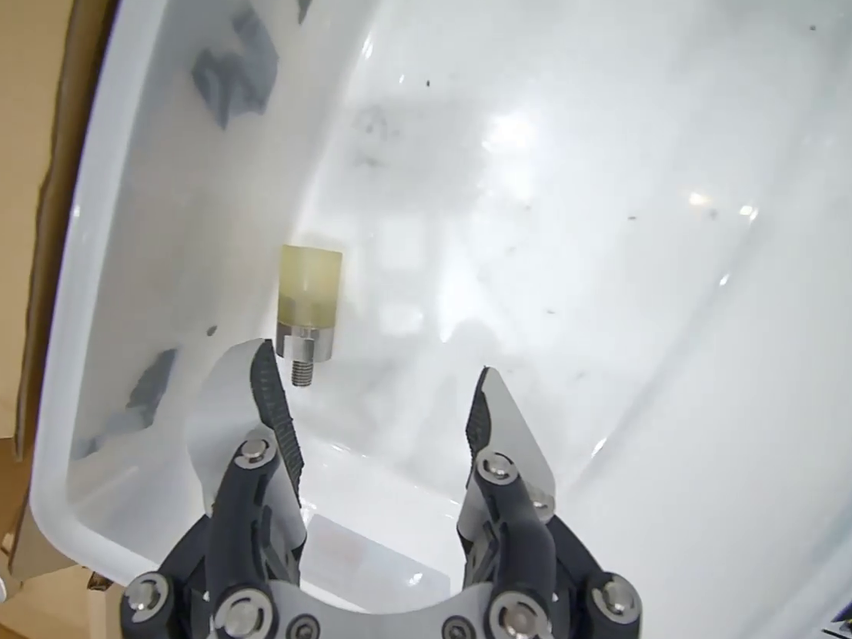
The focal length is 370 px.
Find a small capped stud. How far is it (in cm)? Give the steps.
Pixel: (308, 302)
Edges: (298, 386), (312, 247)
Size in the image = sqrt((312 - 298)^2 + (386 - 247)^2) = 140 px
Physical size: about 5.8 cm
Depth = focal length * physical size / size in the image = 370 * 5.8 / 140 = 15.3 cm
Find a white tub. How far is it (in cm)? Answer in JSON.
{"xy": [59, 394], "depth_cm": 8.7}
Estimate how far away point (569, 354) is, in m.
0.159
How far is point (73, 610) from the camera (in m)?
0.254
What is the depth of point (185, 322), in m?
0.119
